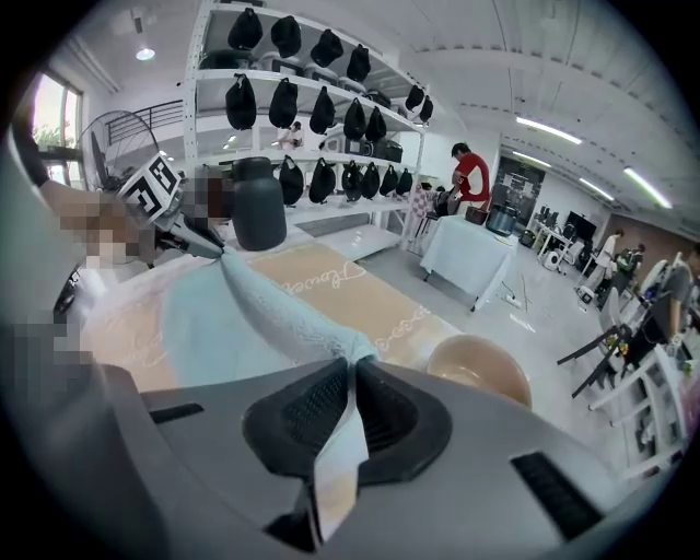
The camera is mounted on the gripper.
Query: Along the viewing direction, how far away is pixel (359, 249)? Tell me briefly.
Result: 5.7 feet from the camera.
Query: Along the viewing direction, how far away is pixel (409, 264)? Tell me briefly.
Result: 6.3 feet from the camera.
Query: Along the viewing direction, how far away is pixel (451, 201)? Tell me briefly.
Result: 6.4 feet from the camera.
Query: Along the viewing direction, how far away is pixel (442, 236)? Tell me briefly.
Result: 4.2 feet from the camera.
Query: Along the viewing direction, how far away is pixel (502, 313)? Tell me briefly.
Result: 4.3 feet from the camera.
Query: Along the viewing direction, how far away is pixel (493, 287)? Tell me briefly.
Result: 3.4 feet from the camera.
